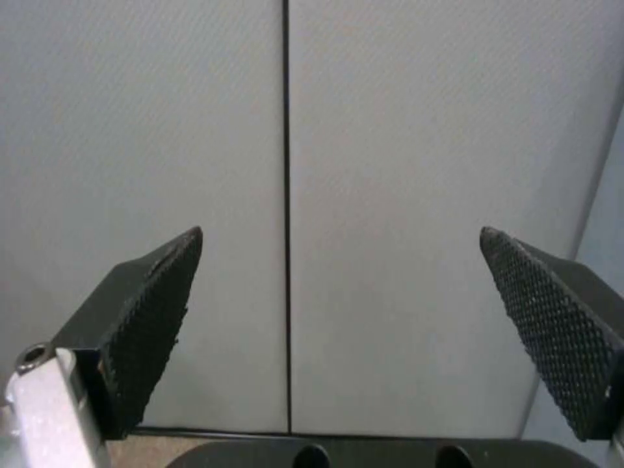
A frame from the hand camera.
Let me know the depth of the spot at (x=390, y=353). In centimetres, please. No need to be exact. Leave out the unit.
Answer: 55
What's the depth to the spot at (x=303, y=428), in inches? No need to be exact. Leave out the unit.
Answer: 24
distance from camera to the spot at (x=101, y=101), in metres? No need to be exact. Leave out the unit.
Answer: 0.39
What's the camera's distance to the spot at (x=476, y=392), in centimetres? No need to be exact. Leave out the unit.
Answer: 58
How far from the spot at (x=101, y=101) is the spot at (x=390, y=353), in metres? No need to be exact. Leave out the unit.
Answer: 0.51
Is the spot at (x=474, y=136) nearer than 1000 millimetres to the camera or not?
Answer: Yes
